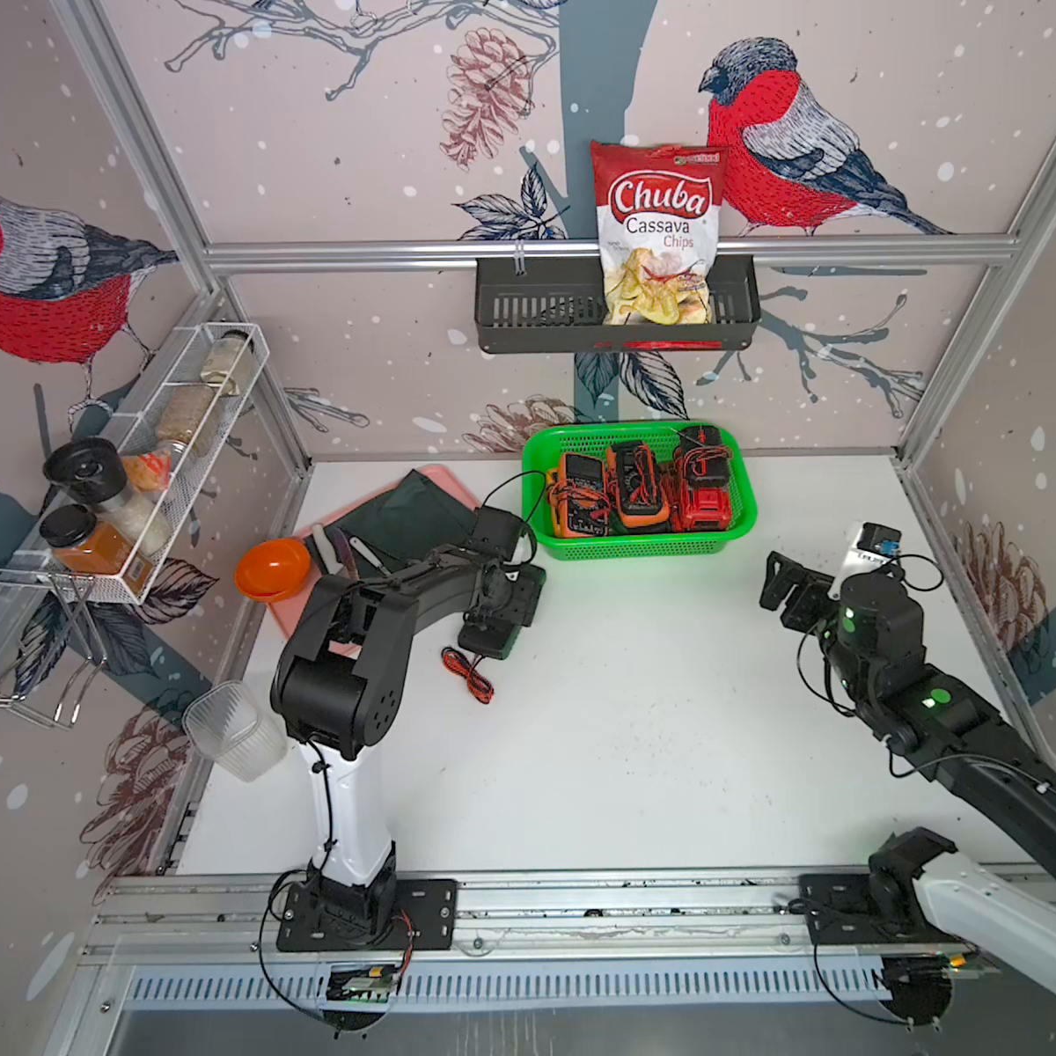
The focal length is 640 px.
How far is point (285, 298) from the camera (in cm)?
101.9
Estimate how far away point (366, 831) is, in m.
0.62
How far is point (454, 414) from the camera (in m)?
1.22
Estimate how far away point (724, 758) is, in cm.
86.6
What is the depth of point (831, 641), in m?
0.66
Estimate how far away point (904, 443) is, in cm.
124.6
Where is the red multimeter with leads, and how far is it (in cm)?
(701, 480), 102.1 cm
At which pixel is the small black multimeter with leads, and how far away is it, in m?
(705, 461), 1.026 m
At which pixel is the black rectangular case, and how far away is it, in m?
(639, 494), 1.005 m
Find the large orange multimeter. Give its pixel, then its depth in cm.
(653, 517), 104.3 cm
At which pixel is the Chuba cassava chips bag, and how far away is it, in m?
(658, 245), 0.843 m
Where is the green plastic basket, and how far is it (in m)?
(543, 443), 1.144 m
